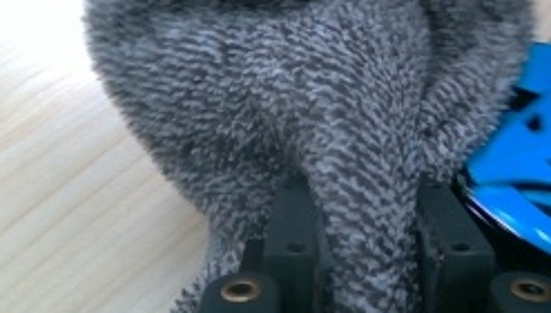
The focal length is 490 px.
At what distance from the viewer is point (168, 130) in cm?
10.9

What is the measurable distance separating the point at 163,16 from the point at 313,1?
3.3cm

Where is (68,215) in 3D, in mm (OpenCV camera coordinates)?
(-75, 22, 182)

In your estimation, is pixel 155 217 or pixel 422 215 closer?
pixel 422 215

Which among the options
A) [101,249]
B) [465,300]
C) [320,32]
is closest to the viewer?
[465,300]

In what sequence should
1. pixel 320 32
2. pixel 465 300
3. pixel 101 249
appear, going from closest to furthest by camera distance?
pixel 465 300, pixel 320 32, pixel 101 249

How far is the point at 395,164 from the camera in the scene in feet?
0.290

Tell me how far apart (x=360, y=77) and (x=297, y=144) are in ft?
0.059

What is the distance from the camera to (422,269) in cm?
7.9

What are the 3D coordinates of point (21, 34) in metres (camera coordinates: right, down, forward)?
(-0.115, -0.055, 0.233)

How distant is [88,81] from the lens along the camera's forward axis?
0.218 meters

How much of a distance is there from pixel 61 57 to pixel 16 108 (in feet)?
0.104

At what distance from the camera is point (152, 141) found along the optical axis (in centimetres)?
11.2

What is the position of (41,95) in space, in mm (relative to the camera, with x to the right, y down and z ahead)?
(-98, -25, 213)

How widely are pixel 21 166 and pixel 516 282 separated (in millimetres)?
183

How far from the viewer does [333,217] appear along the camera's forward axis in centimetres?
8.4

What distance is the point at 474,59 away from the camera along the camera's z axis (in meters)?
0.105

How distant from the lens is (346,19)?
0.102 meters

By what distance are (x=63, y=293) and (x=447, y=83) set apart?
0.456 ft

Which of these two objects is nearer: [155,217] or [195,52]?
[195,52]

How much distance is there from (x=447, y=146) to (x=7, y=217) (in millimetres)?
158

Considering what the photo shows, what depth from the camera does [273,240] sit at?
77 mm

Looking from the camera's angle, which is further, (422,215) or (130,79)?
(130,79)
